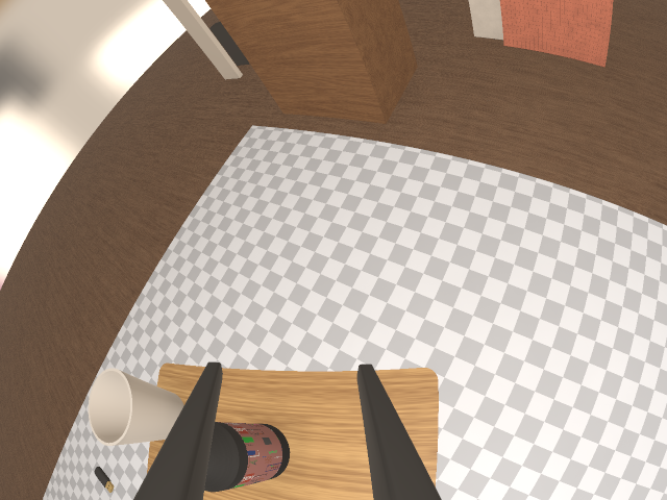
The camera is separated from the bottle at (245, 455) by twenty-one centimetres.
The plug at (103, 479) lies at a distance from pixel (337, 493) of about thirty-two centimetres.
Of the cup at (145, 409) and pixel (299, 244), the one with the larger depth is pixel (299, 244).
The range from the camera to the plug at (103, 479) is twenty-nine centimetres.
